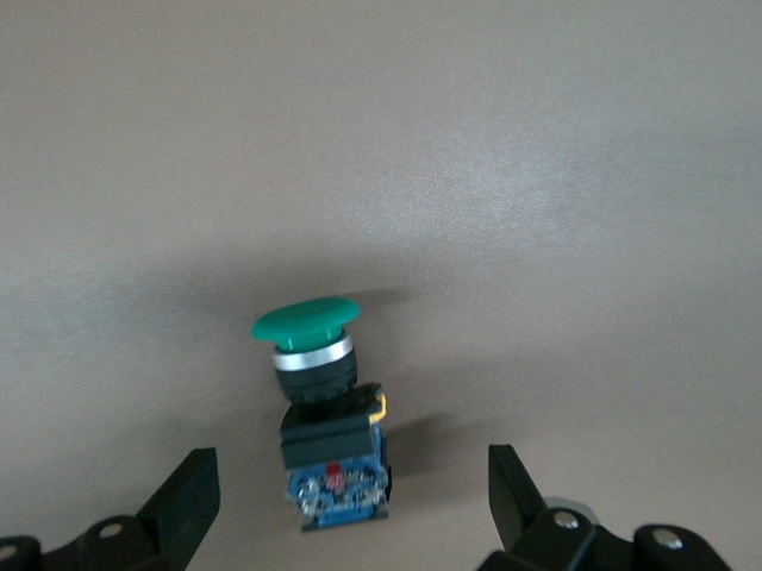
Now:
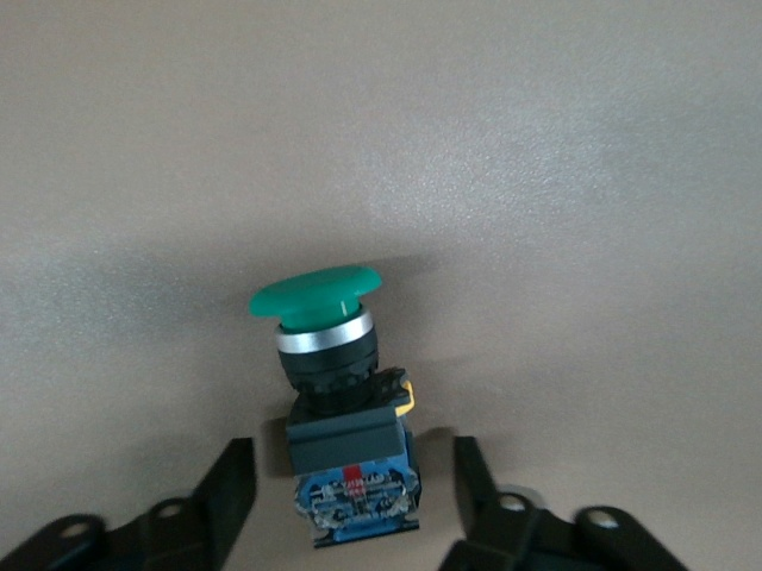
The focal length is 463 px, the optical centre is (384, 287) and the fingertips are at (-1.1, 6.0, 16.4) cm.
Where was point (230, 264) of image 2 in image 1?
[235, 293]
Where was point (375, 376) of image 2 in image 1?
[354, 390]
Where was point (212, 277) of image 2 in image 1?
[220, 304]
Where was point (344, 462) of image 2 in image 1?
[327, 459]
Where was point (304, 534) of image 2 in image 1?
[294, 519]
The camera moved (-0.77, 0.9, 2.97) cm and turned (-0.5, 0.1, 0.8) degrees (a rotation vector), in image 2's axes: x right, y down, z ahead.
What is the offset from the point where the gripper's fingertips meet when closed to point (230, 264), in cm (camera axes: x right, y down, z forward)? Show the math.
Same point in image 1: (235, 293)
Lens distortion: small
Corrected for the turn = (235, 293) rotated by (0.5, -0.1, -0.8) degrees = (234, 291)
Parallax in y = 291 - 264 = 27 px
Pixels from centre = 291 - 287 = 4 px
Depth = (focal length * move down - pixels from centre * move ahead) / parallax = (463 * 0.9 - 4 * 2.97) / 27 = (416.7 - 11.88) / 27 = 404.82 / 27 = 15.0 cm
Right of the camera = (x - centre x) * depth / focal length = (230 - 384) * 15.0 / 463 = -5.0 cm
Down from the camera = (y - centre y) * depth / focal length = (264 - 287) * 15.0 / 463 = -0.7 cm
From the fingertips = (right, down, depth) - fingertips = (-5.0, -0.7, 15.0) - (-1.1, 6.0, 16.4) = (-3.9, -6.7, -1.4) cm
Between the fingers? no
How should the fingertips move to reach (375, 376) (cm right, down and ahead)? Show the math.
Same point in image 1: (354, 390)
Lens distortion: small
Corrected for the turn = (354, 390) rotated by (0.5, -0.1, -0.8) degrees = (355, 386)
Parallax in x = 355 - 375 = -20 px
Pixels from centre = 355 - 384 = -29 px
Depth = (focal length * move right - pixels from centre * move ahead) / parallax = (463 * (-0.77) - (-29) * 2.97) / (-20) = (-356.51 - (-86.13)) / (-20) = -270.38 / (-20) = 13.5 cm
Right of the camera = (x - centre x) * depth / focal length = (375 - 384) * 13.5 / 463 = -0.3 cm
Down from the camera = (y - centre y) * depth / focal length = (376 - 287) * 13.5 / 463 = 2.6 cm
From the fingertips = (right, down, depth) - fingertips = (-0.3, 2.6, 13.5) - (-1.1, 6.0, 16.4) = (0.8, -3.4, -2.9) cm
Between the fingers? no
